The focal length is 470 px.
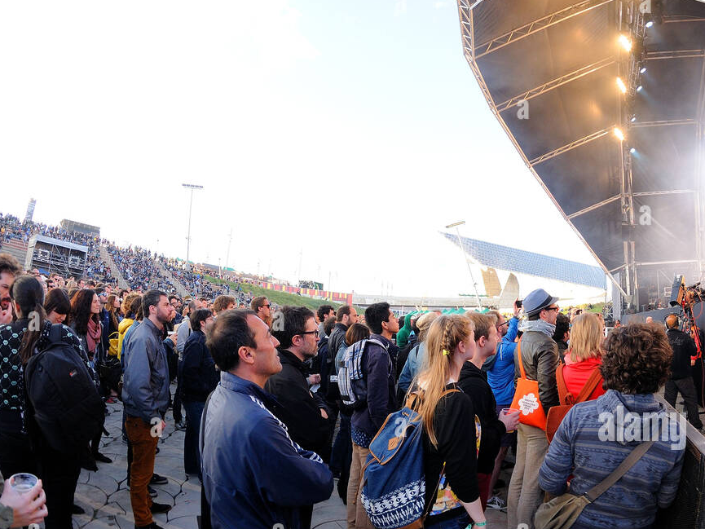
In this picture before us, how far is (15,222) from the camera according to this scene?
43954 mm

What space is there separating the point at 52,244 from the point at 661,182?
132 ft

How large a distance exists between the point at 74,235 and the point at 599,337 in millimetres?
52081

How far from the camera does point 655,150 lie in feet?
56.3

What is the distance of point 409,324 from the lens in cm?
731

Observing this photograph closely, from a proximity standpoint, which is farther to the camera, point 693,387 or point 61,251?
point 61,251

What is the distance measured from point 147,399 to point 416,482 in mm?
2870

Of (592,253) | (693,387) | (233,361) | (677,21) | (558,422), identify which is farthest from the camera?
(592,253)

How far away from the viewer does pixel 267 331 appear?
2.32 m

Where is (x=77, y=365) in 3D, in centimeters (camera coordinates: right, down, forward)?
(-176, 65, 330)

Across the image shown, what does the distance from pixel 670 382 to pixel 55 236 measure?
4601cm

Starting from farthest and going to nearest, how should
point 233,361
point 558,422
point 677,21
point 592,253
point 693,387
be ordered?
point 592,253, point 677,21, point 693,387, point 558,422, point 233,361

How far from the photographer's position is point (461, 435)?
2351 mm

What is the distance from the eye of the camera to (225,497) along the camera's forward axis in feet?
6.50

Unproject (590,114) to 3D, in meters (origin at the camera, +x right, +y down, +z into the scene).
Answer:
(9.20, -5.78, 17.21)

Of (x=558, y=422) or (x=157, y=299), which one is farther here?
(x=157, y=299)

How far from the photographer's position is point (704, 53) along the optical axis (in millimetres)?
13883

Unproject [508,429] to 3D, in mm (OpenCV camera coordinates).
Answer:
(1166, 1221, 3428)

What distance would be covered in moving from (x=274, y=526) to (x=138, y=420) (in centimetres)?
288

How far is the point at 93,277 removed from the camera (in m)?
38.8

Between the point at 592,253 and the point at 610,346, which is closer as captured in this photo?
the point at 610,346

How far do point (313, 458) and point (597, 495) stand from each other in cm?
137

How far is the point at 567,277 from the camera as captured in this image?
67.2 meters
